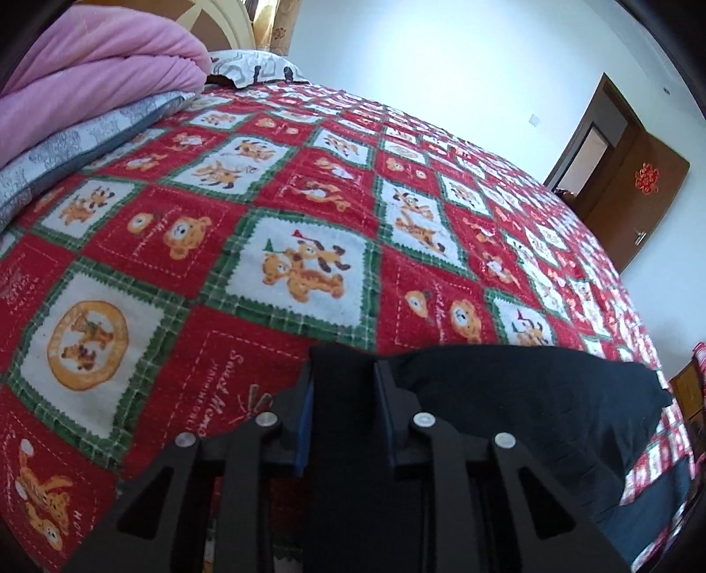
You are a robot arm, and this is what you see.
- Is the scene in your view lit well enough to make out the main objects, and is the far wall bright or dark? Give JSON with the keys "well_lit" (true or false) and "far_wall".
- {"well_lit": true, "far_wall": "bright"}
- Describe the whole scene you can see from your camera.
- You are looking across a bed with a red, white and green patchwork cover printed with cartoon bears, and a black cloth lies on it near your gripper. Folded pink and grey-blue bedding is stacked on the left, with a pillow further back near the headboard. Behind the bed are pale walls and a brown door standing open, with a red decoration on it.
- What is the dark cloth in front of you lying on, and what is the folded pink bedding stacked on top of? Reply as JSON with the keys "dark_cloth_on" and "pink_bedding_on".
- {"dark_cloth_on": "bed with a red patterned cover", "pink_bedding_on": "folded grey-blue patterned bedding"}
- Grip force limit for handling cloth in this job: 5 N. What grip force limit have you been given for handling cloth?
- 5 N
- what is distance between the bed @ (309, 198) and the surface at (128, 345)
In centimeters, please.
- Approx. 17.3 cm
